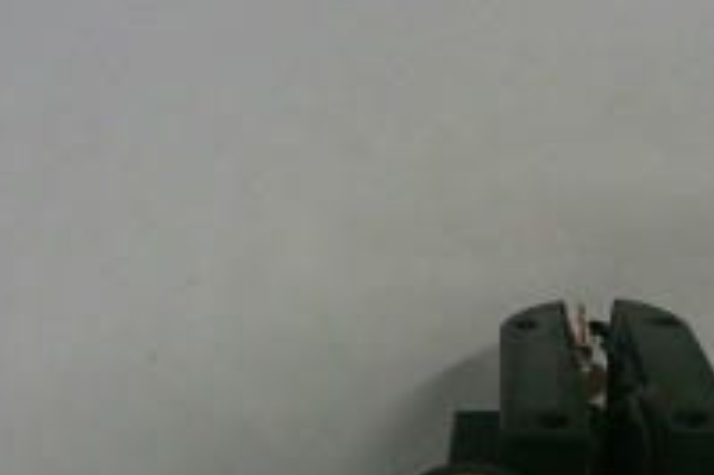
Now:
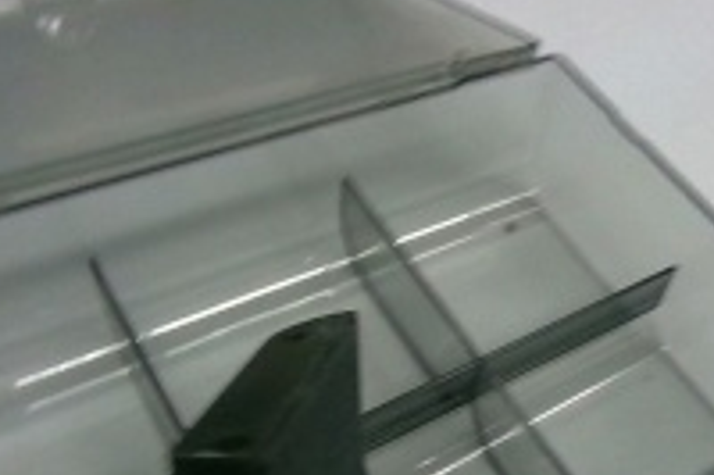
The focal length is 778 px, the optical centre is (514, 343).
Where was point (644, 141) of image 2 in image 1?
out of view
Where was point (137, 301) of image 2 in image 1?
out of view
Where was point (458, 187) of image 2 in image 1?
out of view
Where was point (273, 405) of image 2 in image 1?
on the gripper
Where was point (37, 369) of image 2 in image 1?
out of view
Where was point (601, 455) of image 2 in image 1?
out of view
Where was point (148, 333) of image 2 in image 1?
out of view
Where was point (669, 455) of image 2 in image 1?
out of view
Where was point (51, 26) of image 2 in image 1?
out of view
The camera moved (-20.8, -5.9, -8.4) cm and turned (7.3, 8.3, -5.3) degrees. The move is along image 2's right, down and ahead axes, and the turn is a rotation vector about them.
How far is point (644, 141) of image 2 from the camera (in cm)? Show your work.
Match in image 1: out of view, so can't triangulate
Depth by eye ~ 25.6 cm
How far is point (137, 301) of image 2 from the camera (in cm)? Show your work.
Match in image 1: out of view, so can't triangulate
Depth by eye ~ 18.2 cm
